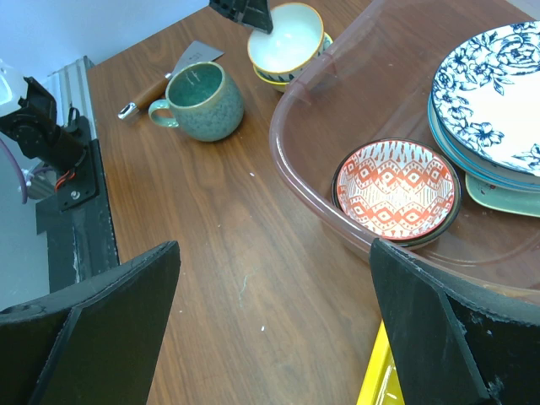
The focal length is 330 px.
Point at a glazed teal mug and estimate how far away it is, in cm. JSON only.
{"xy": [194, 107], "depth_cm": 45.2}
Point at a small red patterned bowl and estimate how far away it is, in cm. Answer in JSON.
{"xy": [394, 186], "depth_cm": 39.3}
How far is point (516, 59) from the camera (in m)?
0.38
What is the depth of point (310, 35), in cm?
47.4
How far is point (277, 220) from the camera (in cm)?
44.1
